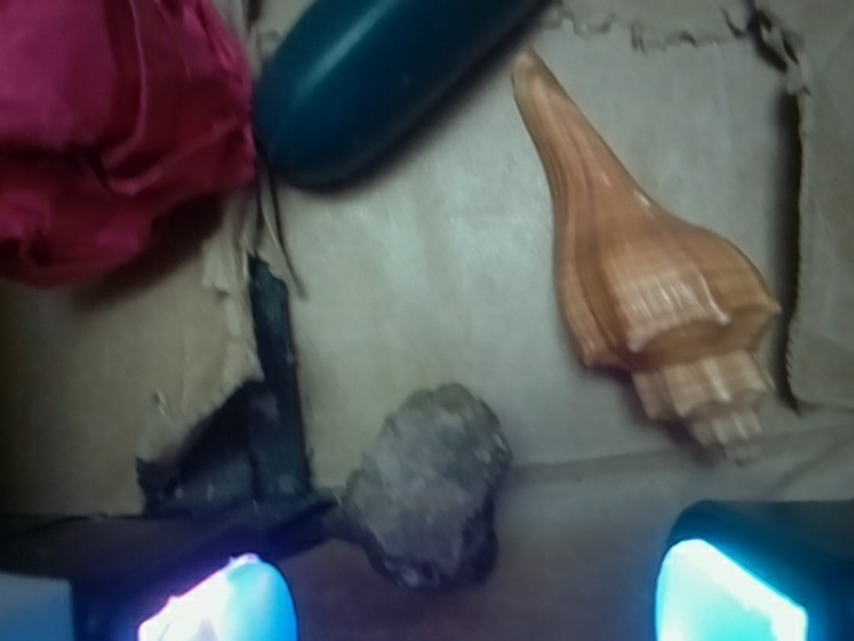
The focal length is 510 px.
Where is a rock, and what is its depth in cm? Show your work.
Position in the image: (417, 505)
Endpoints: (410, 586), (439, 389)
Size in the image = sqrt((439 - 410)**2 + (586 - 389)**2) = 199 px
Physical size ~ 3.4 cm
Distance from the camera = focal length * physical size / size in the image = 510 * 3.4 / 199 = 8.7 cm
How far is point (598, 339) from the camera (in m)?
0.088
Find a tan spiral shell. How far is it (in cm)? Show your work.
Position in the image: (666, 302)
Endpoints: (565, 320), (669, 211)
Size in the image = sqrt((669 - 565)**2 + (320 - 211)**2) = 151 px
Physical size ~ 2.6 cm
Distance from the camera = focal length * physical size / size in the image = 510 * 2.6 / 151 = 8.8 cm
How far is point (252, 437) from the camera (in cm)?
10.0
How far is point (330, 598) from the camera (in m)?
0.103
